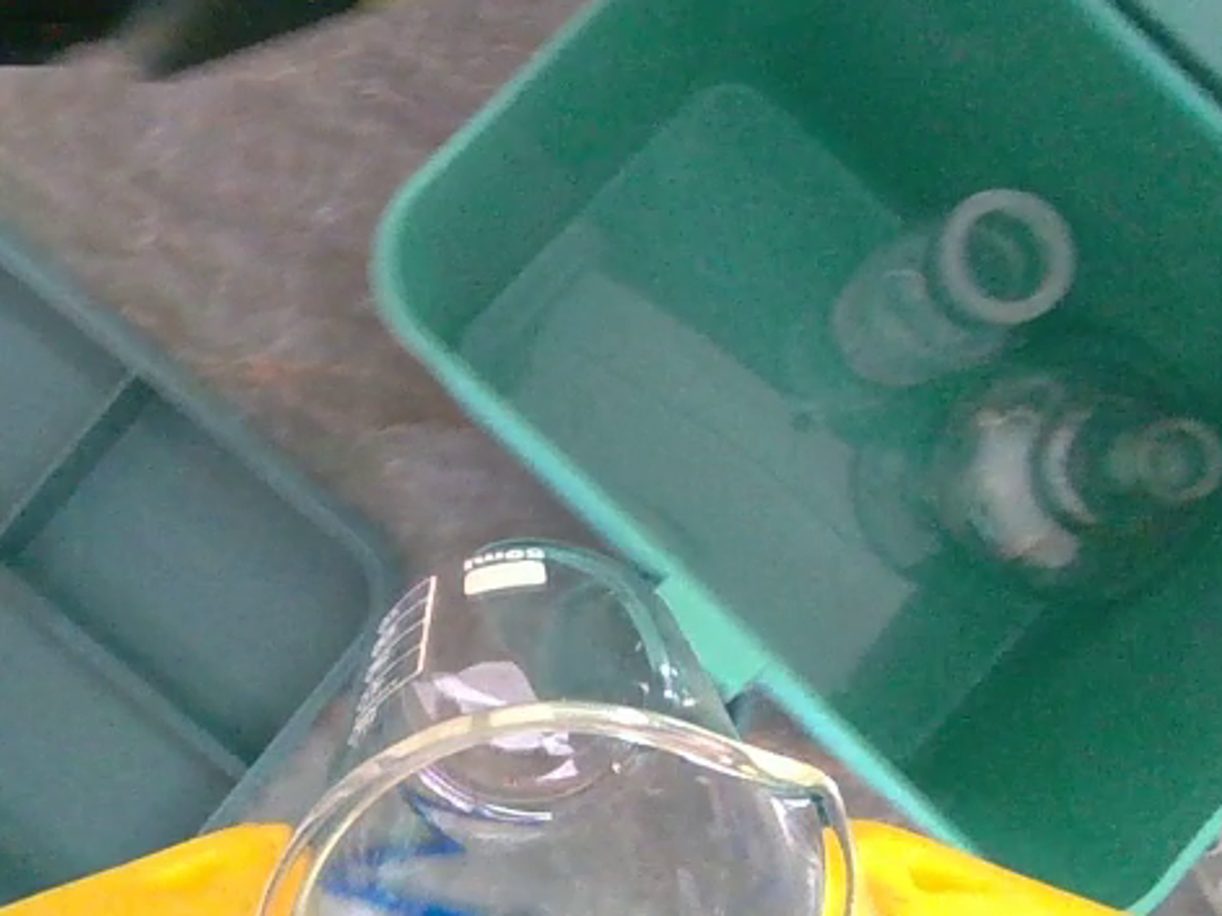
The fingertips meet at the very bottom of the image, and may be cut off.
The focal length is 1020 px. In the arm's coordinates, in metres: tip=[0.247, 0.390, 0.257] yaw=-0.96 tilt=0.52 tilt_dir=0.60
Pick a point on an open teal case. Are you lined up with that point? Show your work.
Open teal case: at (582, 169)
Spot straight below the gripper: (569, 879)
Offset right in the picture ≈ 0.006 m
Offset up in the picture ≈ 0.145 m
Picture right, in the arm's axes = (cos(yaw), sin(yaw)) = (cos(-0.96), sin(-0.96)) = (0.574, -0.819)
Picture up, in the arm's axes = (-sin(yaw), cos(yaw)) = (0.819, 0.574)
Move = offset right * picture right + offset up * picture up = 0.006 * (0.574, -0.819) + 0.145 * (0.819, 0.574) = (0.122, 0.078) m
Goal = tip + move = (0.247, 0.390) + (0.122, 0.078) = (0.369, 0.468) m
Distance to move = sqrt(0.122^2 + 0.078^2) = 0.145 m
Lined up (within 0.02 m)? 0.145 >= 0.02, so no
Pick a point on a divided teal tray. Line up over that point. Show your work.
Divided teal tray: at (63, 533)
Spot straight below the gripper: (569, 879)
Offset right in the picture ≈ -0.160 m
Offset up in the picture ≈ 0.039 m
Picture right, in the arm's axes = (cos(yaw), sin(yaw)) = (cos(-0.96), sin(-0.96)) = (0.574, -0.819)
Picture up, in the arm's axes = (-sin(yaw), cos(yaw)) = (0.819, 0.574)
Move = offset right * picture right + offset up * picture up = -0.160 * (0.574, -0.819) + 0.039 * (0.819, 0.574) = (-0.060, 0.153) m
Goal = tip + move = (0.247, 0.390) + (-0.060, 0.153) = (0.187, 0.543) m
Distance to move = sqrt((-0.060)^2 + 0.153^2) = 0.164 m
Lined up to begin with (within 0.02 m)? 0.164 >= 0.02, so no
